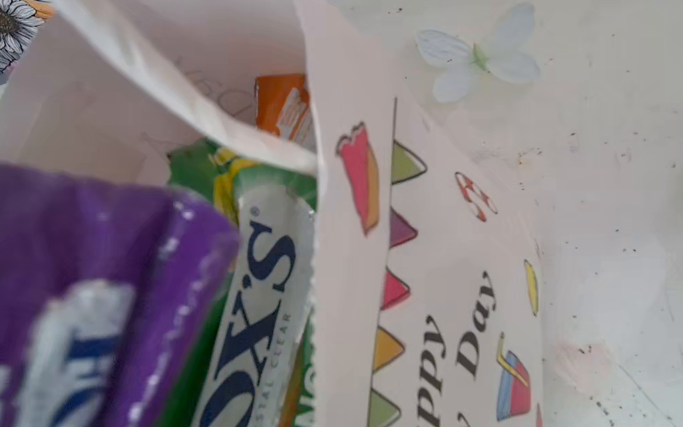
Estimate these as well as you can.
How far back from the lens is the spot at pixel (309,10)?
Close to 106 mm.

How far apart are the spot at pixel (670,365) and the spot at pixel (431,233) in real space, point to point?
roughly 244 mm

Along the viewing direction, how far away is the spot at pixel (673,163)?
Somewhere near 337 mm.

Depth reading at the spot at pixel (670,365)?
I'd say 291 mm.

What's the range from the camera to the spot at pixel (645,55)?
Its depth is about 373 mm.

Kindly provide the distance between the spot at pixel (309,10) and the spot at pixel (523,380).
Close to 164 mm.

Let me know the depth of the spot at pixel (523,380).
Roughly 195 mm from the viewpoint.

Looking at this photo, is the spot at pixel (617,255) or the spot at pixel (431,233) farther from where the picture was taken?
The farther one is the spot at pixel (617,255).

